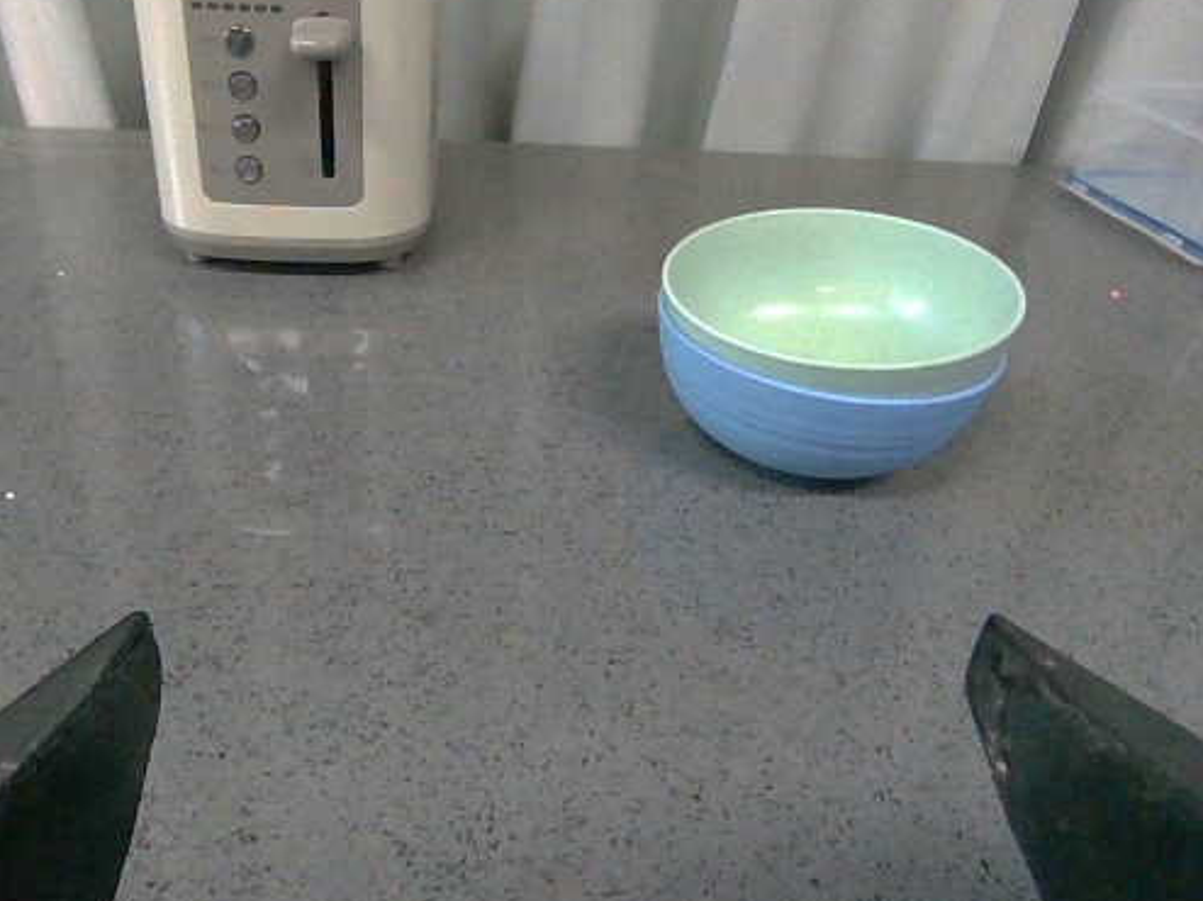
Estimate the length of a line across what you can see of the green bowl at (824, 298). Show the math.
Actual size ≈ 13.1 cm
Opposite edges: (664, 281), (1020, 321)
Size in the image = √((1020 − 664)² + (321 − 281)²) = 358 px
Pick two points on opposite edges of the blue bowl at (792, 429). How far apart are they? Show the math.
Actual size ≈ 10.9 cm
Opposite edges: (668, 376), (961, 426)
Size in the image = √((961 − 668)² + (426 − 376)²) = 297 px
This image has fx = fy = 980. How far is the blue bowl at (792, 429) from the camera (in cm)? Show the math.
Distance = focal length × actual size ÷ size in the image = 980 × 10.9 ÷ 297 = 36.0 cm
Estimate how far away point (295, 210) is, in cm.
51.2
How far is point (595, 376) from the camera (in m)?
0.454
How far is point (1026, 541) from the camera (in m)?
0.361
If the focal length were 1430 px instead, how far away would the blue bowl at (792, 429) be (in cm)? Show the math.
Distance = focal length × actual size ÷ size in the image = 1430 × 10.9 ÷ 297 = 52.5 cm
